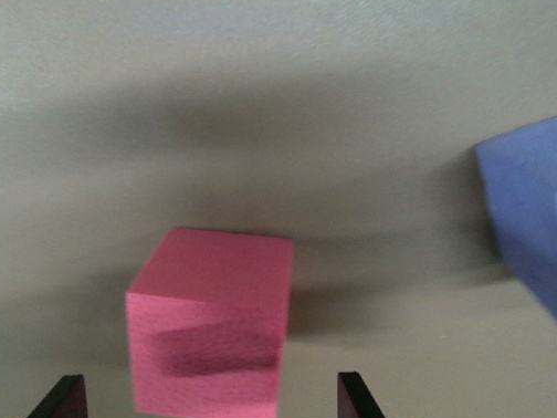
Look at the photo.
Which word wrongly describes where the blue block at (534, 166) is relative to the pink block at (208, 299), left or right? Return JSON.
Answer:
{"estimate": "left"}
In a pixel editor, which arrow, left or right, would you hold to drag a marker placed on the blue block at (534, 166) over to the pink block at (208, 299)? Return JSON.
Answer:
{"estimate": "left"}
